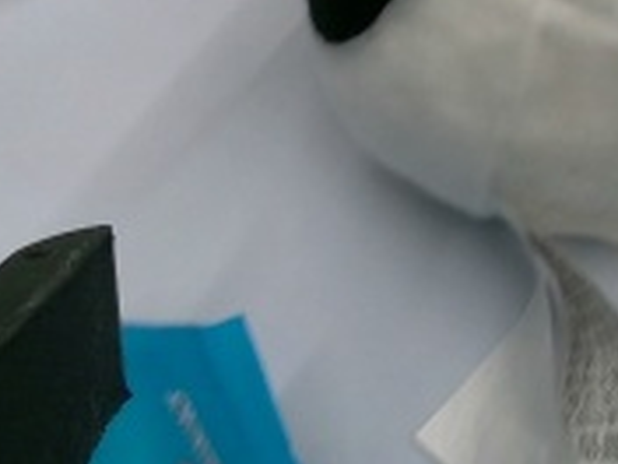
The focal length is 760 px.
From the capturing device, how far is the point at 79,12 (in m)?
0.28

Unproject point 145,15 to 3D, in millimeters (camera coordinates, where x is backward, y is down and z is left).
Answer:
(-281, -79, 59)

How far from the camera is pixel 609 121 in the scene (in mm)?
158

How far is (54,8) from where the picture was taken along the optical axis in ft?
0.94

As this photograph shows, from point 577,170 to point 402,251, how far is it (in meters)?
0.06

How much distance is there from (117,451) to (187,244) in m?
0.10

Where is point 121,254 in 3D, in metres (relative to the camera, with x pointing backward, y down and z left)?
(-0.229, 0.007, 0.055)

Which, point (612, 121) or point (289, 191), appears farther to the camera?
point (289, 191)

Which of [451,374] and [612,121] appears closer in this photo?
[612,121]

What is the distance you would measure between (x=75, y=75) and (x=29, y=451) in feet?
0.70

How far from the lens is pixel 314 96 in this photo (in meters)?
0.25

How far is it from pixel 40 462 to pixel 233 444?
0.08 m

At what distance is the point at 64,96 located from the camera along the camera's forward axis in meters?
0.26

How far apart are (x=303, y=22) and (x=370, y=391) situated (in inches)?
5.44

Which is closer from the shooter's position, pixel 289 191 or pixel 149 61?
pixel 289 191

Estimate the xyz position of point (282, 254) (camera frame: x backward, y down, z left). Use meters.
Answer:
(-0.223, 0.007, 0.007)

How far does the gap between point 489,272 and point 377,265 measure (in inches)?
1.25

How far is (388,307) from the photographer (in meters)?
0.21

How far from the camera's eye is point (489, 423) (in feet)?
0.63

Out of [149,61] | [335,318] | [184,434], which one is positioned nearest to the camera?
[184,434]

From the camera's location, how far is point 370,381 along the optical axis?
7.89 inches

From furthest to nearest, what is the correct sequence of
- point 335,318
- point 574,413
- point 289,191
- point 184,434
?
1. point 289,191
2. point 335,318
3. point 574,413
4. point 184,434

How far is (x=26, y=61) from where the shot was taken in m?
0.27
